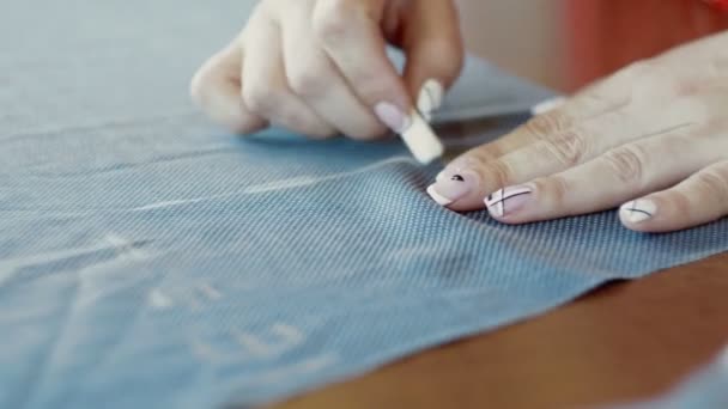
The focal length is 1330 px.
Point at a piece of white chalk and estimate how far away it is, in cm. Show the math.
Position in the image: (422, 140)
Endpoints: (410, 116), (432, 159)
Apparent size = sqrt((432 - 410)^2 + (159 - 116)^2) = 48 px
Physical size ≈ 1.8 cm
Depth = focal length * physical size / apparent size = 1330 * 1.8 / 48 = 49.9 cm
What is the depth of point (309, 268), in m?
0.398
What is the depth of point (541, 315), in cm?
38.0
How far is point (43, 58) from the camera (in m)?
0.627
